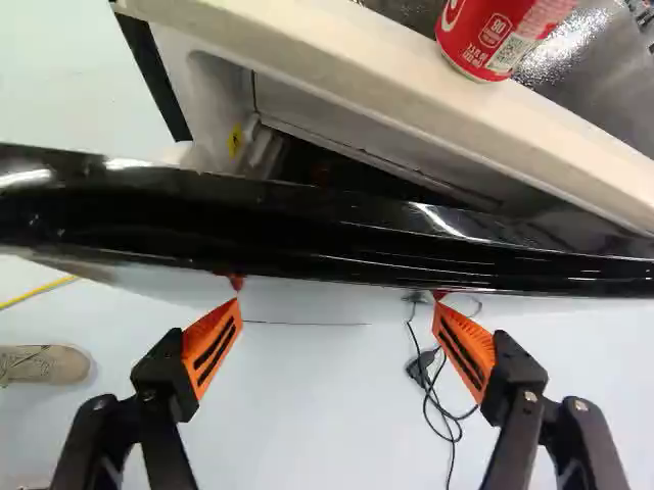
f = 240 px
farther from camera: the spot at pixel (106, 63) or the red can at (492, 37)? Of the spot at pixel (106, 63) and the red can at (492, 37), the more distant from the viewpoint is the spot at pixel (106, 63).
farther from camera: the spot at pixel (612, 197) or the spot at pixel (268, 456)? Of the spot at pixel (612, 197) and the spot at pixel (268, 456), the more distant from the viewpoint is the spot at pixel (268, 456).
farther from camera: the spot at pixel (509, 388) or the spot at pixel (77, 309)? Of the spot at pixel (509, 388) and the spot at pixel (77, 309), the more distant from the viewpoint is the spot at pixel (77, 309).
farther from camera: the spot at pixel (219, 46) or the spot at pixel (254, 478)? Of the spot at pixel (219, 46) and the spot at pixel (254, 478), the more distant from the viewpoint is the spot at pixel (254, 478).
